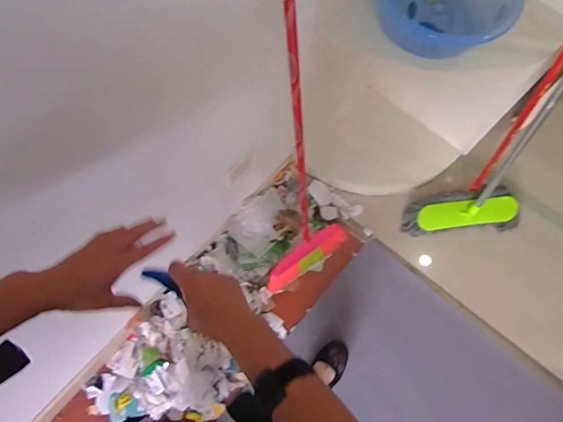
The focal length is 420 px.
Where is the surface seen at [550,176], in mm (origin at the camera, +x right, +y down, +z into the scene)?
(1033, -132, 1612)

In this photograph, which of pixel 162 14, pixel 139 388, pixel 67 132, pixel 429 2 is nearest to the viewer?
pixel 162 14

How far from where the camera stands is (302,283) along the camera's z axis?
4.940 ft

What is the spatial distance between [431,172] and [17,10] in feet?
5.164

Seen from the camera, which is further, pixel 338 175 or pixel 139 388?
pixel 338 175

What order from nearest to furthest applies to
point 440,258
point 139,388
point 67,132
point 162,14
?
1. point 162,14
2. point 67,132
3. point 139,388
4. point 440,258

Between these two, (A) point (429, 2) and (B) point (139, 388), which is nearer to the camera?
(A) point (429, 2)

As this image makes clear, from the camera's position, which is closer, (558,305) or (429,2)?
(429,2)

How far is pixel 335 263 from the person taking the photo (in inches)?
60.23

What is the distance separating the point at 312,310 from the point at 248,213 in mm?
411

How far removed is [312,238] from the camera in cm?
144.6

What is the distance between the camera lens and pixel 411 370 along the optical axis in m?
1.485

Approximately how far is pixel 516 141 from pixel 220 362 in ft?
3.717

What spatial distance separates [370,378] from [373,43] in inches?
44.96

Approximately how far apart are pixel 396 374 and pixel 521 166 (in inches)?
37.25

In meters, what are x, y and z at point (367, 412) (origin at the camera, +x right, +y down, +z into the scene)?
(0.306, 0.713, 1.485)

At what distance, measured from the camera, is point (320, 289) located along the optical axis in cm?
149.9

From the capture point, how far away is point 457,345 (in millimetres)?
1449

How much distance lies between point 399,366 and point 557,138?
103.9 cm

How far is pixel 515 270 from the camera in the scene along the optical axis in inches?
61.83

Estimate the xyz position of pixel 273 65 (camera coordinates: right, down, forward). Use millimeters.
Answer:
(-18, -322, 927)

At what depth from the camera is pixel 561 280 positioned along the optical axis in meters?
1.537

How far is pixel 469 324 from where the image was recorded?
1448 millimetres
